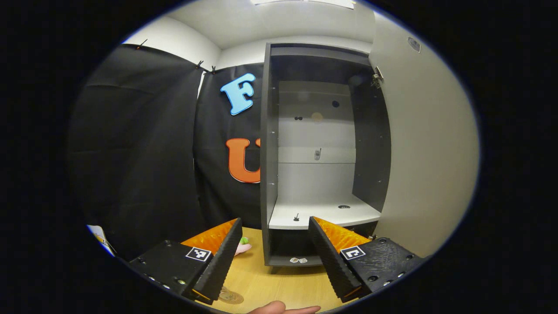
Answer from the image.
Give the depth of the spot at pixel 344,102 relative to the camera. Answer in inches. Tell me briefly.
From where the picture was taken, the spot at pixel 344,102 is about 20.2in away.
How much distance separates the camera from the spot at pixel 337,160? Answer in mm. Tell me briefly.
Seen from the camera, the spot at pixel 337,160 lies at a depth of 529mm.
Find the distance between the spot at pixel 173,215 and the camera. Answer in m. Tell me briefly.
Looking through the camera, the spot at pixel 173,215 is about 0.620m away.
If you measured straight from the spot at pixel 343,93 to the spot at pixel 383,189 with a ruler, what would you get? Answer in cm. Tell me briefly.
The straight-line distance between the spot at pixel 343,93 and the spot at pixel 383,189 is 47.9cm.
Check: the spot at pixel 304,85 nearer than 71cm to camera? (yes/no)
yes
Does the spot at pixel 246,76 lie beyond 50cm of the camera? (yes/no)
yes
